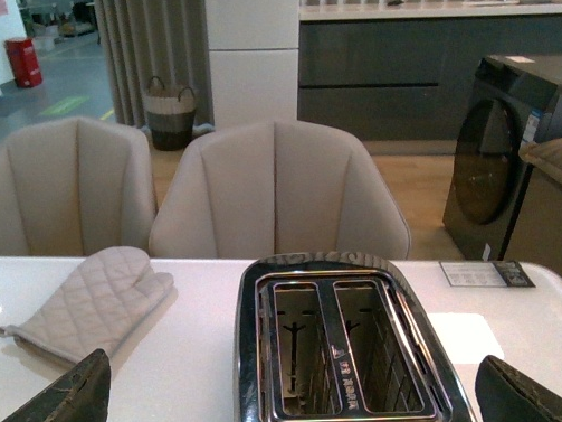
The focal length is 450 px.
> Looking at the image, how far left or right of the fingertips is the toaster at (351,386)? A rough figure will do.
6 cm right.
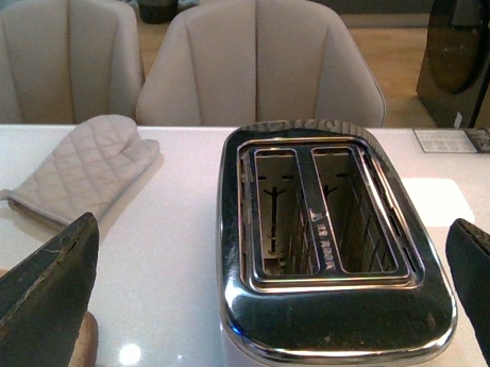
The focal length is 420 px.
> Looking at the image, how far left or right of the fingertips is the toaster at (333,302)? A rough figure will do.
5 cm right.
